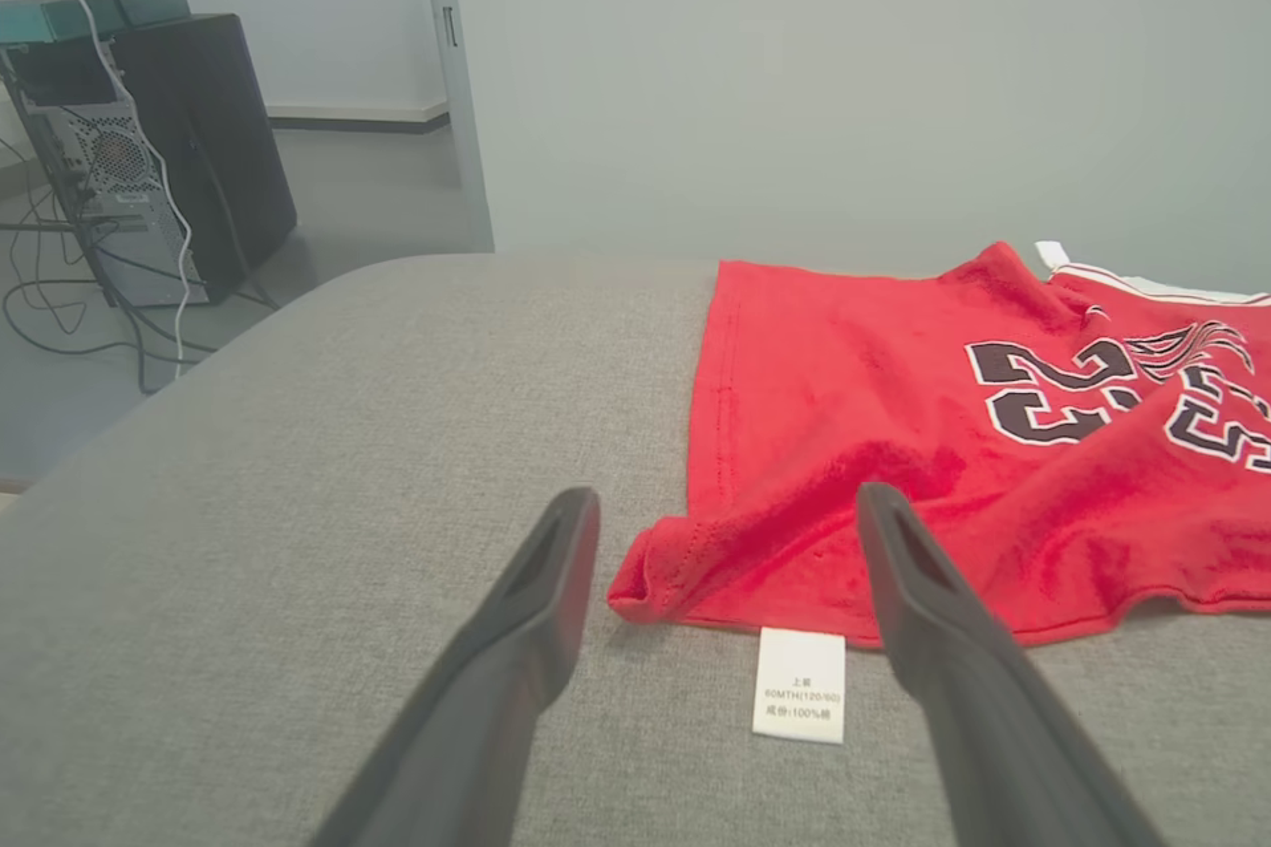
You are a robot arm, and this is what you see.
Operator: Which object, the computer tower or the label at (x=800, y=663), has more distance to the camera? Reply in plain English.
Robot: Of the computer tower and the label at (x=800, y=663), the camera is farther from the computer tower.
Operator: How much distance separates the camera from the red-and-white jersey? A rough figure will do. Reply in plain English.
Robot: The depth of the red-and-white jersey is 0.25 metres.
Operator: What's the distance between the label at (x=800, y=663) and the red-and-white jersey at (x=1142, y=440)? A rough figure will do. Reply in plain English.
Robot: Going straight from the label at (x=800, y=663) to the red-and-white jersey at (x=1142, y=440) covers 0.16 metres.
